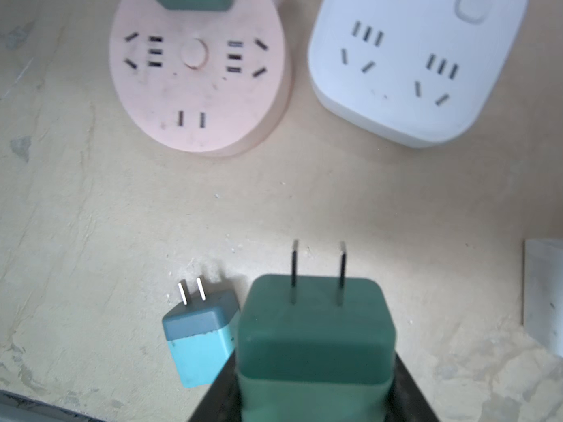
**How far does the spot at pixel (466, 412) lie from the point of view of this shot, in cm? Reply in plain English.**
In this image, the depth of the spot at pixel (466, 412) is roughly 17 cm.

**Is the spot at pixel (448, 14) set back farther from the camera than the spot at pixel (516, 304)? Yes or no?**
No.

**At what distance from the camera does the spot at pixel (237, 214) appear, in cm? Reply in plain English.**
In this image, the depth of the spot at pixel (237, 214) is roughly 19 cm.

